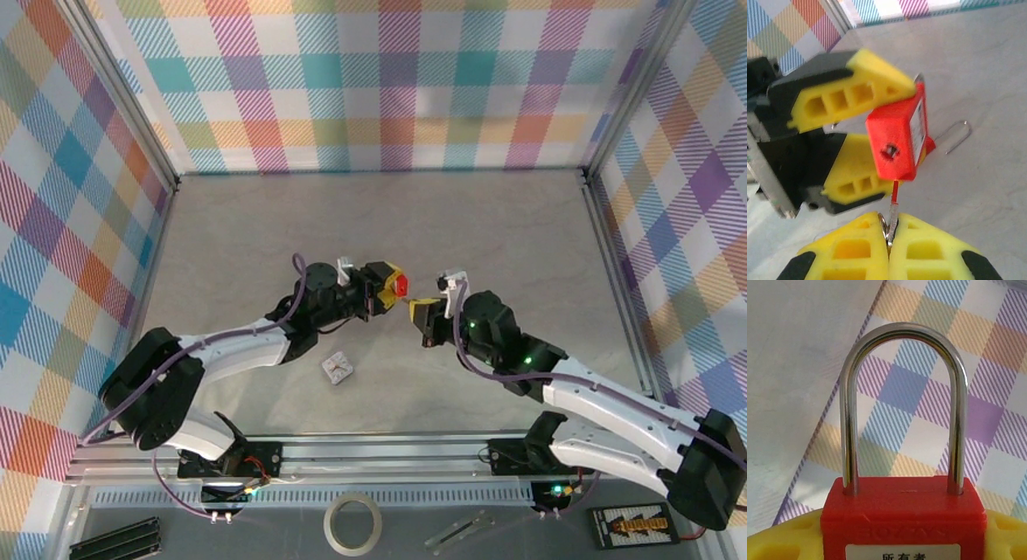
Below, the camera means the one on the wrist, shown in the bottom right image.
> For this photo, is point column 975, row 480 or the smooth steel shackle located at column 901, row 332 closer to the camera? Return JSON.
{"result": "smooth steel shackle located at column 901, row 332"}
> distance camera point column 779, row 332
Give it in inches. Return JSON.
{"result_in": 13.7}
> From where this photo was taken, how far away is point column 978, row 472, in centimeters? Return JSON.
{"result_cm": 66.8}
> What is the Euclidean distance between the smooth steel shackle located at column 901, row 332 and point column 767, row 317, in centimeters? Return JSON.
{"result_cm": 26.4}
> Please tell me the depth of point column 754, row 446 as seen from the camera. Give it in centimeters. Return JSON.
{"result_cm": 40.6}
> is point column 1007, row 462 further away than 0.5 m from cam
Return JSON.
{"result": true}
